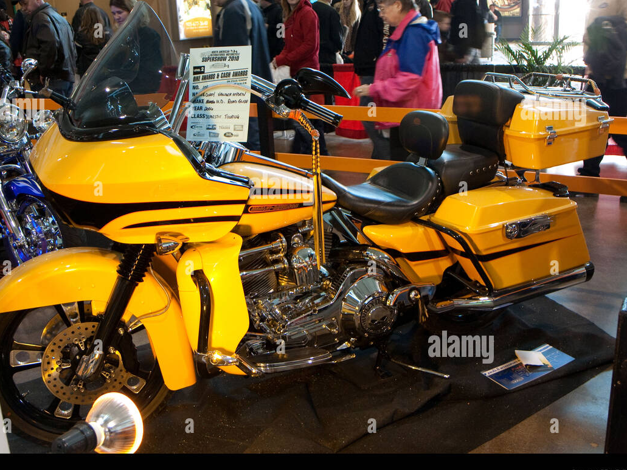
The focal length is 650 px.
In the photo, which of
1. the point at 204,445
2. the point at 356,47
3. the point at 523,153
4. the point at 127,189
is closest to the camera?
the point at 127,189

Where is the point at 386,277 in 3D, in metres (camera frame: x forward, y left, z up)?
(2.91, -0.32, -0.19)

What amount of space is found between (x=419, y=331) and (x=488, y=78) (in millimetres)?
1664

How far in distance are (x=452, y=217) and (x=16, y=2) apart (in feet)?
20.3

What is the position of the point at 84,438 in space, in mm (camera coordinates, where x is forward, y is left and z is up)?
(1212, 432, -383)

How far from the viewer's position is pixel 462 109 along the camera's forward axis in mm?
3409

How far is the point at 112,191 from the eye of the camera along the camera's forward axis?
7.05ft

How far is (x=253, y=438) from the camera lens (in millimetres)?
2600

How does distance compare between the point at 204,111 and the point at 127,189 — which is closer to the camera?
the point at 127,189

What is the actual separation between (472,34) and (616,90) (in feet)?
6.47

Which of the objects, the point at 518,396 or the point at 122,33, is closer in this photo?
the point at 122,33

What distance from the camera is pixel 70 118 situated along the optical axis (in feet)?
7.58

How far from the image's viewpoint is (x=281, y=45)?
847 cm

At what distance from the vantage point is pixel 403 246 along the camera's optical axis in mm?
2966

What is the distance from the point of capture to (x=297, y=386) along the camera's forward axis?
2967mm

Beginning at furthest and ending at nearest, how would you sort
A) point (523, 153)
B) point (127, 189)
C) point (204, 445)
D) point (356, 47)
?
point (356, 47)
point (523, 153)
point (204, 445)
point (127, 189)

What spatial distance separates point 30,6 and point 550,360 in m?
5.97

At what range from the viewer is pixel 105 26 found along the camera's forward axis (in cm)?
699

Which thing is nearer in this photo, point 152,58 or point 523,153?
point 152,58

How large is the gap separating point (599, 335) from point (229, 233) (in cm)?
205

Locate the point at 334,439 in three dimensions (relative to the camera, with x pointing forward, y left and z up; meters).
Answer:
(2.59, -0.08, -0.81)

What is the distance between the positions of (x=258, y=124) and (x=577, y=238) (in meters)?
2.57

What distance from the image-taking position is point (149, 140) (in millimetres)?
2215
